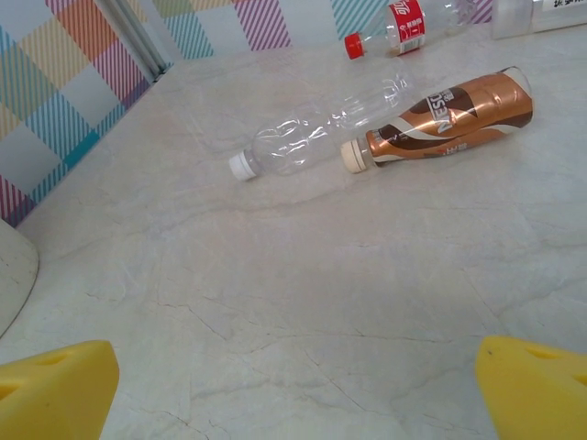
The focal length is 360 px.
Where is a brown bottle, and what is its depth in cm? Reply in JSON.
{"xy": [473, 114], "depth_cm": 30.2}
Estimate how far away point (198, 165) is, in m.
0.477
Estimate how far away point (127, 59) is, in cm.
74.5
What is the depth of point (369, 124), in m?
0.414
